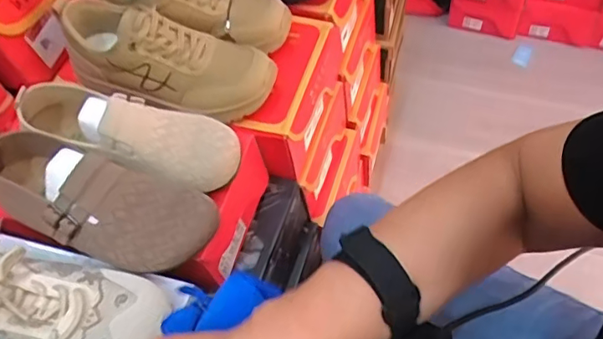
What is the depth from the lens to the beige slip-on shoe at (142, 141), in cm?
53.0
